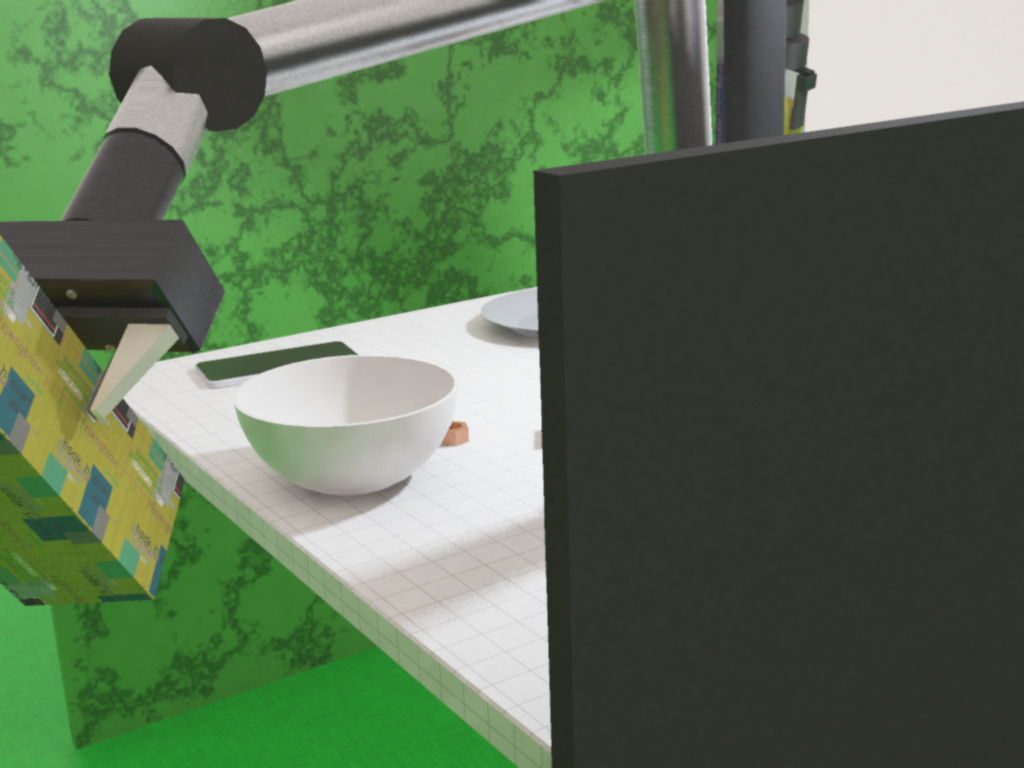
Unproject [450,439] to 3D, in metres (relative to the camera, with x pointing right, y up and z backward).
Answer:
(-0.052, -0.047, -1.103)

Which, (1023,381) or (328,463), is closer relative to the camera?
(1023,381)

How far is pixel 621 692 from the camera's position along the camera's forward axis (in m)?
0.65

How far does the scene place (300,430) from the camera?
0.95 m

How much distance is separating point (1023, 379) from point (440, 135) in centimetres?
120.8

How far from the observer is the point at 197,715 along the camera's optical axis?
1.84 metres

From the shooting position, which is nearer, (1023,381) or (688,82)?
(1023,381)

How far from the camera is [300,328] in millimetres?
1805

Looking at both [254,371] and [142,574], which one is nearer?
[142,574]

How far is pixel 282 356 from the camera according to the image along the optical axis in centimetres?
134.7

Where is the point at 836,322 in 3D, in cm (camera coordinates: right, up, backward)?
(16.6, 3.2, -66.8)

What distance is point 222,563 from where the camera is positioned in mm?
1827

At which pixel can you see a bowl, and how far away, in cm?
(348, 401), 110.7 cm

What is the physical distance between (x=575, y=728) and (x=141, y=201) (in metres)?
0.34

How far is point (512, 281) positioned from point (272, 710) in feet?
2.36

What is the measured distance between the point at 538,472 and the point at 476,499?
0.07m

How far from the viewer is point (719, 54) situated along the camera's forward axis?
286.3 centimetres

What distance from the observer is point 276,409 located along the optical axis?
1.08 metres

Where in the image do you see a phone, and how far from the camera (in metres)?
[262, 362], 1.330 metres
